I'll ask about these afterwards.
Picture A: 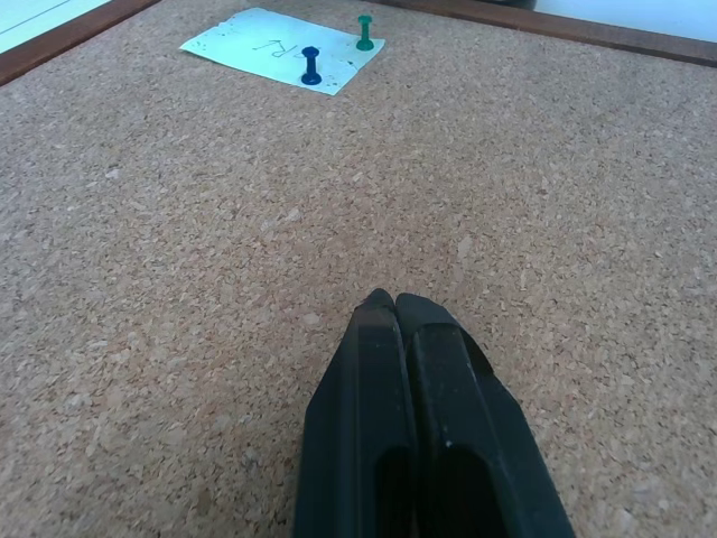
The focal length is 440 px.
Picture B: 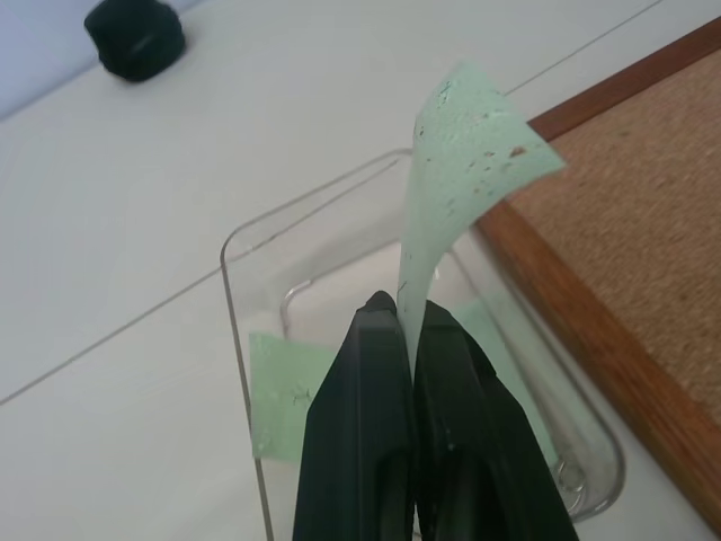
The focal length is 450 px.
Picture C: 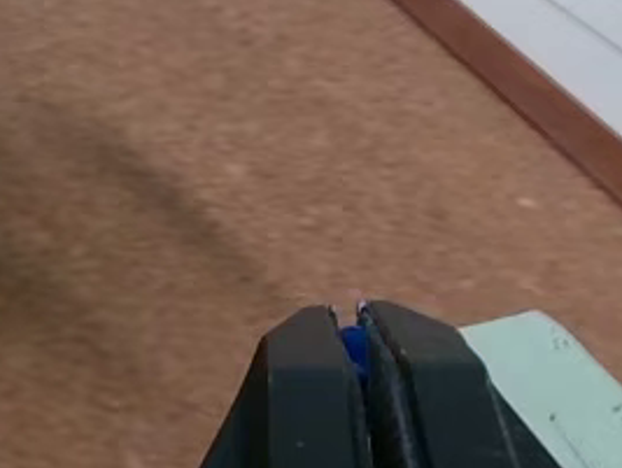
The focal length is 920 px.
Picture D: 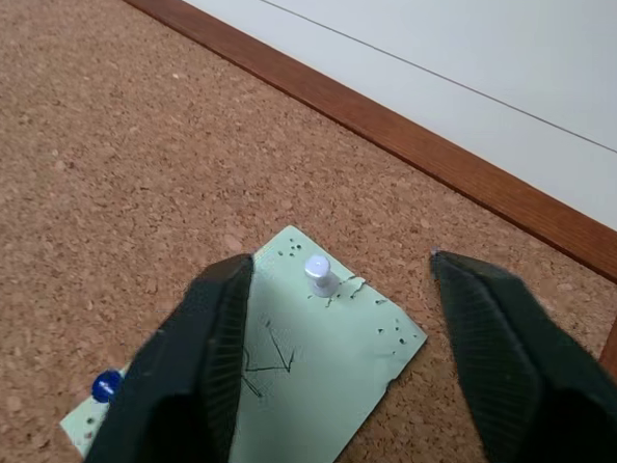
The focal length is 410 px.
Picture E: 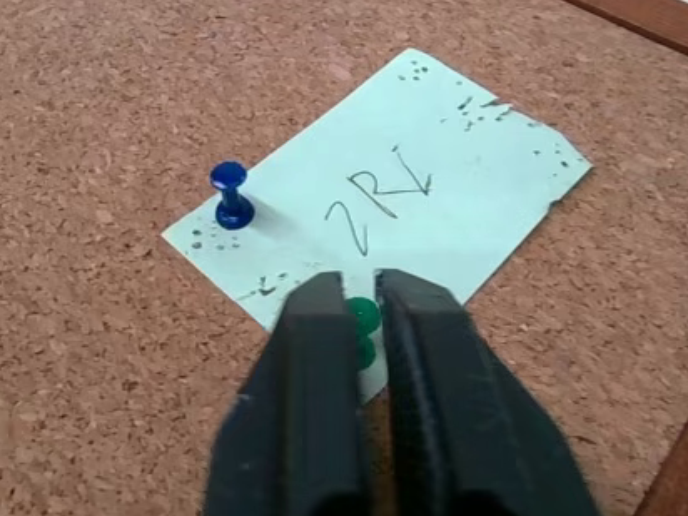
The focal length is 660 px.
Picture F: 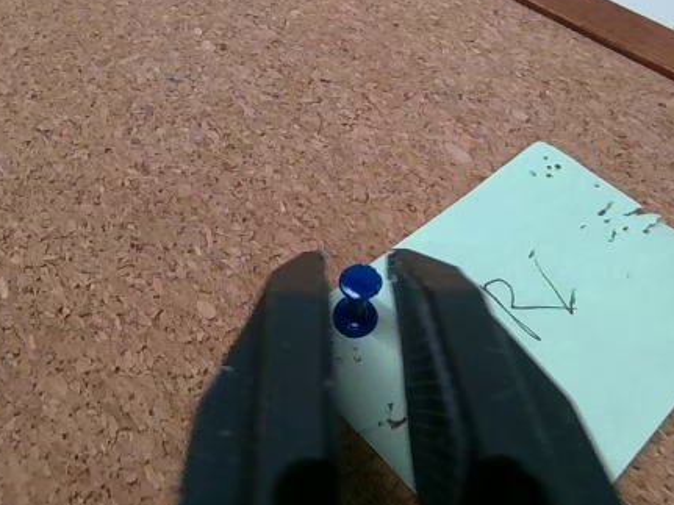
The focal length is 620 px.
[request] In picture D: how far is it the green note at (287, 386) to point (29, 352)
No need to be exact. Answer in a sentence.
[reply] As the crow flies, the green note at (287, 386) to point (29, 352) is 6cm.
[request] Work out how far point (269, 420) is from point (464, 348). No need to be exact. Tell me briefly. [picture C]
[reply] The Euclidean distance from point (269, 420) to point (464, 348) measures 2cm.
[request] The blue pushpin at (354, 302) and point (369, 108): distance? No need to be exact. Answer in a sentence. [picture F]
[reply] Taking depth into account, the blue pushpin at (354, 302) and point (369, 108) are 5cm apart.
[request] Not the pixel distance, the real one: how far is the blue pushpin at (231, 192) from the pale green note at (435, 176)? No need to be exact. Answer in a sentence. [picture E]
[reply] Taking depth into account, the blue pushpin at (231, 192) and the pale green note at (435, 176) are 4cm apart.
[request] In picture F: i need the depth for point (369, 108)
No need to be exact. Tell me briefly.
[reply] The camera is separated from point (369, 108) by 14cm.
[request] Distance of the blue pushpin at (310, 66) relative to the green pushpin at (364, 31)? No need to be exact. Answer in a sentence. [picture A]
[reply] The straight-line distance between the green pushpin at (364, 31) and the blue pushpin at (310, 66) is 4cm.
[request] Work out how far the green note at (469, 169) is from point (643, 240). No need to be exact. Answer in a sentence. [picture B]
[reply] The 3D distance between the green note at (469, 169) and point (643, 240) comes to 16cm.
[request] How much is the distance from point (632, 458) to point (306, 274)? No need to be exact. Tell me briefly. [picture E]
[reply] As the crow flies, point (632, 458) to point (306, 274) is 6cm.
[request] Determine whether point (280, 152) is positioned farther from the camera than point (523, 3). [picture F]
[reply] No.
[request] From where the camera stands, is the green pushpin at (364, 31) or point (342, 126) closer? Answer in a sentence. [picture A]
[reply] The nearer to the camera, of the green pushpin at (364, 31) and point (342, 126), is point (342, 126).
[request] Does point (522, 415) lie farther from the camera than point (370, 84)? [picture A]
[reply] No.
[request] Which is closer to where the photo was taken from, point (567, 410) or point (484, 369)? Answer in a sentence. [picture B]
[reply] Of point (567, 410) and point (484, 369), the lower depth value goes to point (484, 369).
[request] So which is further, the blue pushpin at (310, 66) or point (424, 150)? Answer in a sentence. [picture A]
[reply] For the blue pushpin at (310, 66) versus point (424, 150), the deeper object is the blue pushpin at (310, 66).
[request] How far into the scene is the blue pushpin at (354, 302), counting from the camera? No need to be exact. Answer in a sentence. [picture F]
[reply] The camera sees the blue pushpin at (354, 302) at a depth of 10cm.
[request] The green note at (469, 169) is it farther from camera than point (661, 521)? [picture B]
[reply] No.
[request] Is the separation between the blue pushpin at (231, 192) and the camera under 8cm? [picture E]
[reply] No.
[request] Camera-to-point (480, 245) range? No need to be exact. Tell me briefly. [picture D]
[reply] From the lens, point (480, 245) is about 12cm away.
